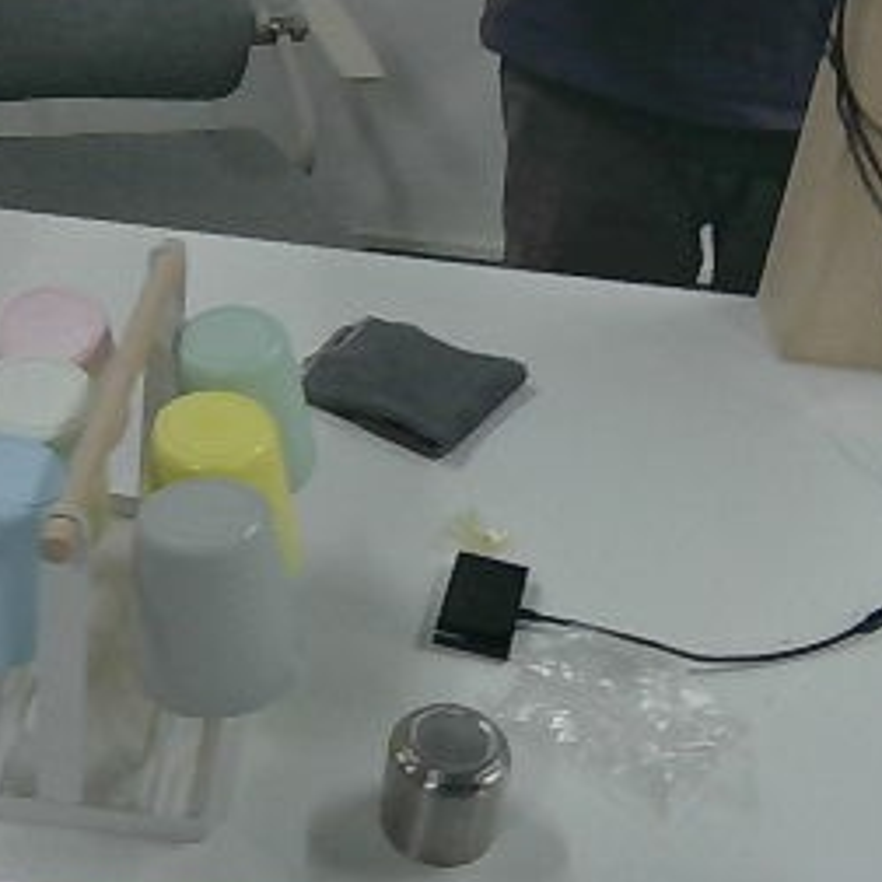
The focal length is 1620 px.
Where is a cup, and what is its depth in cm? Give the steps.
Position in the image: (218, 617)
Edges: (211, 479), (224, 717)
Size in pixels = sqrt((224 - 211)^2 + (717 - 479)^2) = 238 px
Actual size: about 10.1 cm
Depth = focal length * actual size / size in pixels = 1620 * 10.1 / 238 = 68.7 cm
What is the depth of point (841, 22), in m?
1.073
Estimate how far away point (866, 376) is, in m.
1.178
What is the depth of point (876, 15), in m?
1.041
